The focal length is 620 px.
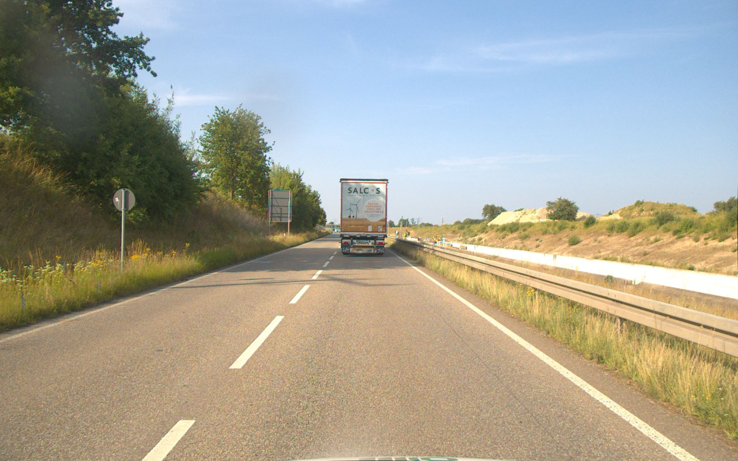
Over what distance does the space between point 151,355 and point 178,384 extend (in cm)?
166

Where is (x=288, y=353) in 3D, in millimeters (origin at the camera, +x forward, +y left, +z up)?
(7665, 1066, -1493)

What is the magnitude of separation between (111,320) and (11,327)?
5.09ft

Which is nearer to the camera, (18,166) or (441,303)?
(441,303)

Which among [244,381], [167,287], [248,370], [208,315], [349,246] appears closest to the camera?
[244,381]

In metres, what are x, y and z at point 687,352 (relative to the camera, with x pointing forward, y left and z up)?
(6.48, -3.26, -1.26)

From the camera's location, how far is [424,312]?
11376mm

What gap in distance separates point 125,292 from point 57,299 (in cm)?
281

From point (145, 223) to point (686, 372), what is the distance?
27.2m

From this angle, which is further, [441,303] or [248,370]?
[441,303]

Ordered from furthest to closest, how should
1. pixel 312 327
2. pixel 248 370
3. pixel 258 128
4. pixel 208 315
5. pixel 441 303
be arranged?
pixel 258 128 > pixel 441 303 > pixel 208 315 > pixel 312 327 > pixel 248 370

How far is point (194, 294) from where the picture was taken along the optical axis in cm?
1487

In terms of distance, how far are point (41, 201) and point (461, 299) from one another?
16.9 metres

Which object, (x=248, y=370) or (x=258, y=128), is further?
(x=258, y=128)

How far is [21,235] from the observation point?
17.5 m

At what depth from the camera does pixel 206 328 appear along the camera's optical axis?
9668mm

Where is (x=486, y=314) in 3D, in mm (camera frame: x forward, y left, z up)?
(11255, -2014, -1515)

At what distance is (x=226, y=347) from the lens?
8.05 metres

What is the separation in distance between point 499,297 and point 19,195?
694 inches

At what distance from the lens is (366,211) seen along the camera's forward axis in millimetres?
32854

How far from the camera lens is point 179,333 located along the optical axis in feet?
30.0

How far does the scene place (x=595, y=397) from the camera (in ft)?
18.9

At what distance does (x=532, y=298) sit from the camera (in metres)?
11.0
